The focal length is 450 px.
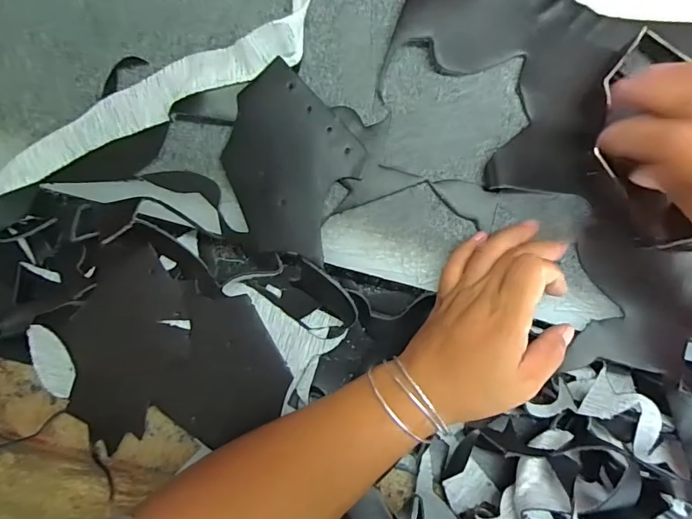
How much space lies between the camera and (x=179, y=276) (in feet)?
1.229

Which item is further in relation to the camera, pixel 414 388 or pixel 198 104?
pixel 198 104

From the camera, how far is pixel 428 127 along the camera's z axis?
341 mm

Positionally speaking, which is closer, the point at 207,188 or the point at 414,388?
the point at 414,388

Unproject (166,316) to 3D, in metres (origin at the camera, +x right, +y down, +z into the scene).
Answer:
(-0.139, 0.045, 0.358)

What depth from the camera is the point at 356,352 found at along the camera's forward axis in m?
0.373

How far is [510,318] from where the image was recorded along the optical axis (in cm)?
27.2

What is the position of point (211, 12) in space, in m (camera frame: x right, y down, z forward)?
(-0.099, -0.182, 0.352)

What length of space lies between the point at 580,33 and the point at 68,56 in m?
0.379

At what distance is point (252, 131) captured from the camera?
33.8 centimetres

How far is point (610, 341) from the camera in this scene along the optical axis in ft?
1.046

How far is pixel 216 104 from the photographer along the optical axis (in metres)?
0.340

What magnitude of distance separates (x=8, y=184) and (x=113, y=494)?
0.765ft

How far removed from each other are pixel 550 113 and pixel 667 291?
156mm

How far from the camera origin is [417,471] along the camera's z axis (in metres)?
0.340

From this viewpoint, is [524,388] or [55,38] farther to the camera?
[55,38]

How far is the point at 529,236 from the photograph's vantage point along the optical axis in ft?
1.037

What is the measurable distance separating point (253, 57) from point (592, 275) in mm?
294

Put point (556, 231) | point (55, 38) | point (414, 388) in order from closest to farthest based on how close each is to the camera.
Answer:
point (414, 388) → point (556, 231) → point (55, 38)

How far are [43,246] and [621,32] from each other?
0.465 meters

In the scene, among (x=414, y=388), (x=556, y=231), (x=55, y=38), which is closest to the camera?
(x=414, y=388)

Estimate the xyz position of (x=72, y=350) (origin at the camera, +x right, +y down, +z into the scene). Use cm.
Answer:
(-21.1, 7.1, 35.7)

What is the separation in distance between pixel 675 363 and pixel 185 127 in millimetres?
392
